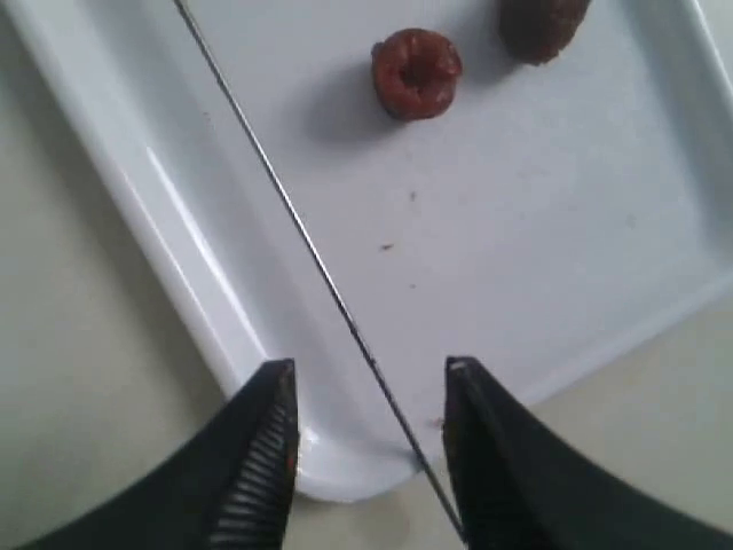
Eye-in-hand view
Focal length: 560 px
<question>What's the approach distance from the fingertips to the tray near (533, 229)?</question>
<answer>8.0 cm.</answer>
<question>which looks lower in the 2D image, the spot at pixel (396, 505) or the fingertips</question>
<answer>The spot at pixel (396, 505).</answer>
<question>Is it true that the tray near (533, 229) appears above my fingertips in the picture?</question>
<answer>Yes.</answer>
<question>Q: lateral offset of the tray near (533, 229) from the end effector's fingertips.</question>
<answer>Right by 5.5 cm.</answer>
